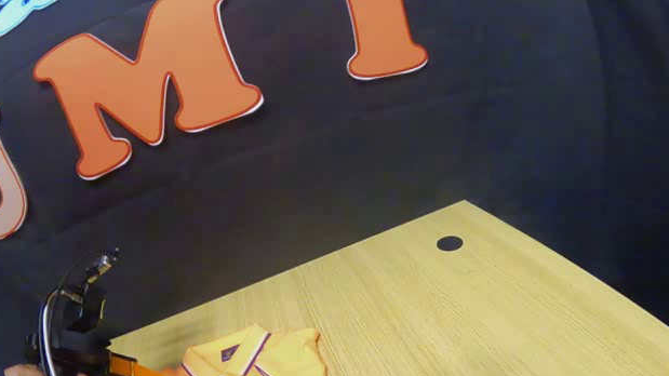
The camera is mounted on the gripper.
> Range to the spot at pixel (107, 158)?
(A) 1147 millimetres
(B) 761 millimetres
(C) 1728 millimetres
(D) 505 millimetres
D
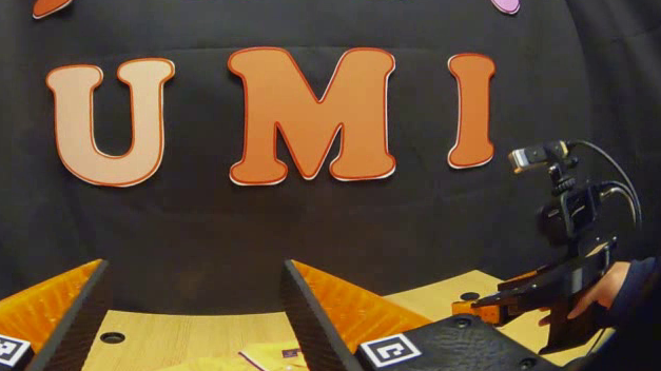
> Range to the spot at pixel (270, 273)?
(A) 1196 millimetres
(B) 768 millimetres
B
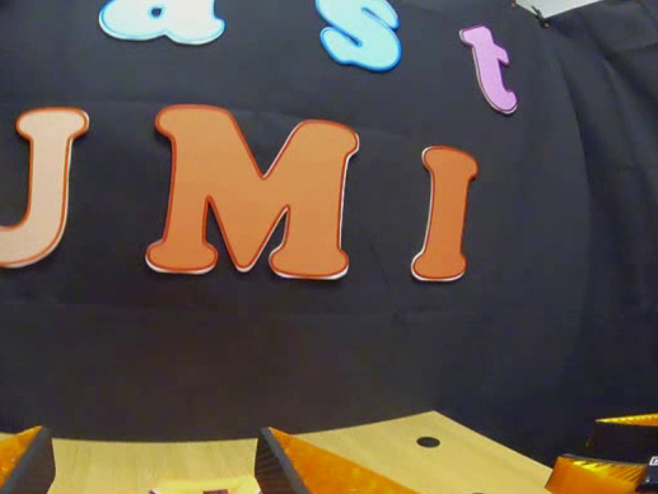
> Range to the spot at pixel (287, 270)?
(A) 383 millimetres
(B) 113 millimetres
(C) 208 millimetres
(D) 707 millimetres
D
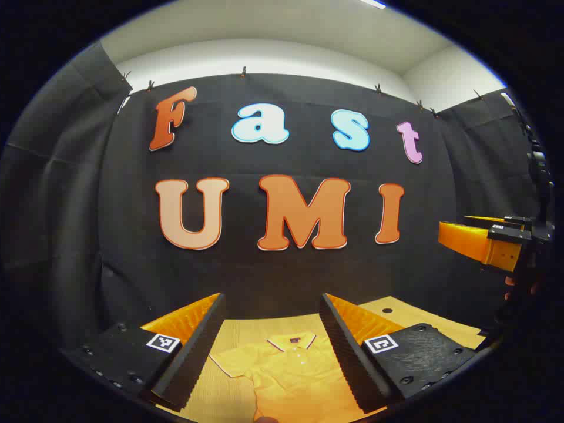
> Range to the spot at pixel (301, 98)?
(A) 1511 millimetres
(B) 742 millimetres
B
